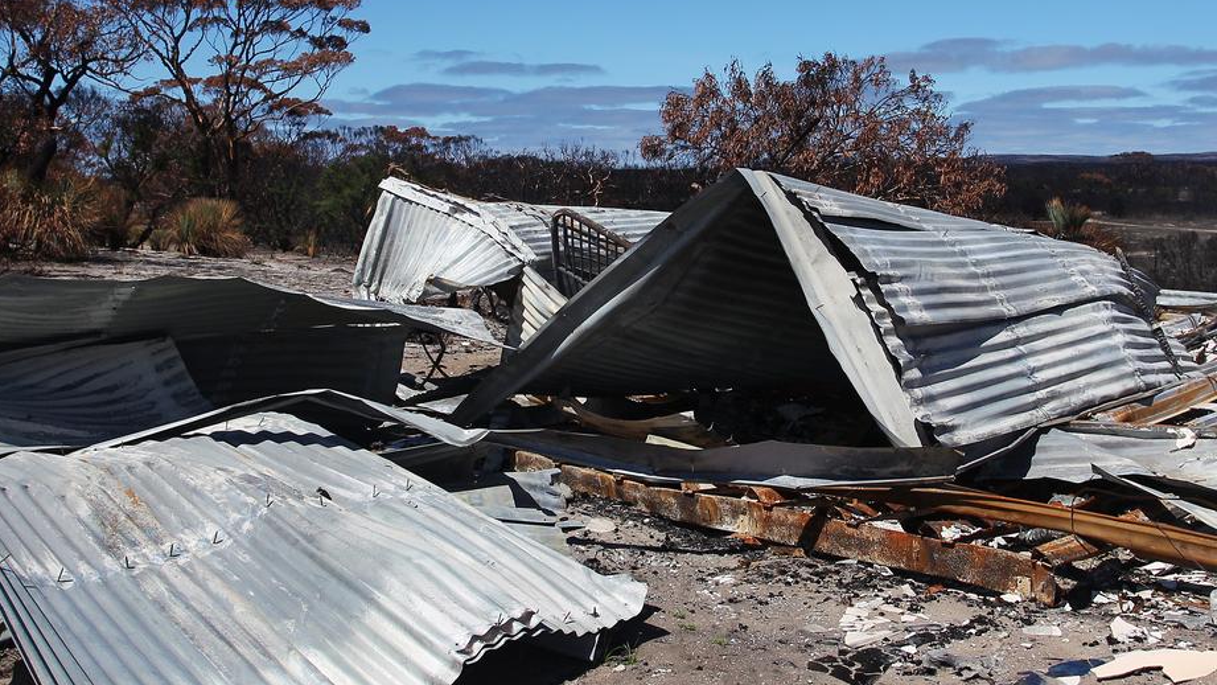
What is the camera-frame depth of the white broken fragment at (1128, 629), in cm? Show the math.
Edges: (1109, 622), (1152, 643)
True size parallel to the image plane ≈ 17.6 cm
Size in the image = √((1152 - 1109)² + (643 - 622)²) = 48 px
Focal length ≈ 1240 px
Distance from the camera = focal length · true size / size in the image = 1240 · 17.6 / 48 = 454.7 cm
